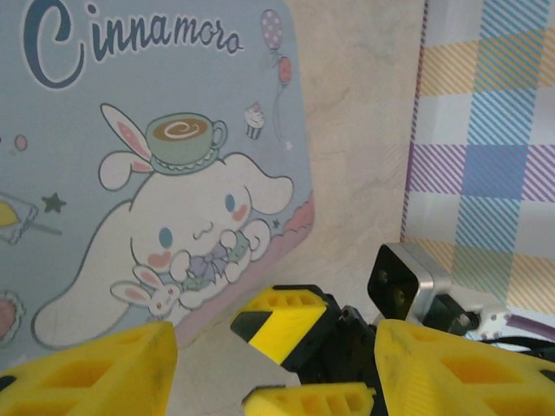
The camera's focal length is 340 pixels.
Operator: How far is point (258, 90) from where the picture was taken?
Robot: Its depth is about 154 mm.
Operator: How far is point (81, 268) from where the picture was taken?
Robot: Its depth is about 103 mm.
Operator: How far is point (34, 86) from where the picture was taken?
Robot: Its depth is about 87 mm.
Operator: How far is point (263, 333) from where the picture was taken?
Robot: Its depth is about 219 mm.
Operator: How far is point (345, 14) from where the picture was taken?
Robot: Its depth is about 357 mm.
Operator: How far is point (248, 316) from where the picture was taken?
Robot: Its depth is about 208 mm.
